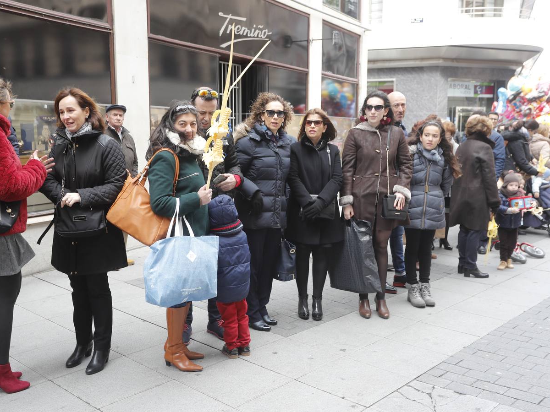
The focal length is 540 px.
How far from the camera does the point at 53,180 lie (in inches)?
146

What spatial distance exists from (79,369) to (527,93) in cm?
983

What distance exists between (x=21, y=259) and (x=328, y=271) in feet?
9.54

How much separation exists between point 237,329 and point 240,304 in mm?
192

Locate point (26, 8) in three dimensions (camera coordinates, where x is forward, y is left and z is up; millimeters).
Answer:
(6307, 2928, 2334)

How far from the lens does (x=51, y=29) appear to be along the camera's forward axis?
6.64 m

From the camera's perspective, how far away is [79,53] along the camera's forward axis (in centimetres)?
695

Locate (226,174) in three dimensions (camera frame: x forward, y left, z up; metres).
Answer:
(4.13, 0.37, 0.24)

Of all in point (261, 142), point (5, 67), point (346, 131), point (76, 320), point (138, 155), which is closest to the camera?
point (76, 320)

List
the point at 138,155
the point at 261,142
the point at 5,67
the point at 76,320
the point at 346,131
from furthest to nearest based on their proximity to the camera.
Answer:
the point at 346,131 > the point at 138,155 > the point at 5,67 > the point at 261,142 > the point at 76,320

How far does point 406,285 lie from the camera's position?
6.46 m

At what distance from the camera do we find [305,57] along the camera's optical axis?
38.3 ft

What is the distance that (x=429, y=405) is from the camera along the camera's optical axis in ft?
11.2

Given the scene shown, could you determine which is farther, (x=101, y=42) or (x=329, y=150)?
(x=101, y=42)

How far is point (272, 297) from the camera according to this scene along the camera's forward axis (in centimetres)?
584

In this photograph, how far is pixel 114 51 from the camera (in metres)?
7.31

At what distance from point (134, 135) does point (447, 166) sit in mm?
4317

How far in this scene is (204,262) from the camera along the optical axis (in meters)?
3.55

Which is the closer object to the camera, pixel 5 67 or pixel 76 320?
pixel 76 320

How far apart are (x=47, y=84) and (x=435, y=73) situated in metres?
16.4

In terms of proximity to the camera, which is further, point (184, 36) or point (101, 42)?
point (184, 36)

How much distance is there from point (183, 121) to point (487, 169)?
4296mm

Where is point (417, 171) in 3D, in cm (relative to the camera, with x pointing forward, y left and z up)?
(570, -151, 36)
